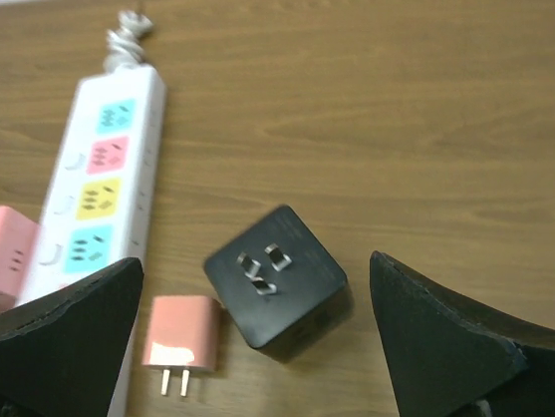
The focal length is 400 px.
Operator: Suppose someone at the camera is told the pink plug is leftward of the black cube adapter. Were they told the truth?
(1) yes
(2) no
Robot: (1)
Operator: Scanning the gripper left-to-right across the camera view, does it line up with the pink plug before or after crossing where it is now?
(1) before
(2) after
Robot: (1)
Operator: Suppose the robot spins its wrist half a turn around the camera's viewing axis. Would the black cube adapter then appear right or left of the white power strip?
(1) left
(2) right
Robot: (1)
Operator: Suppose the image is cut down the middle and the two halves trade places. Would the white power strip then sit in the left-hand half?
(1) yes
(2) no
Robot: (2)
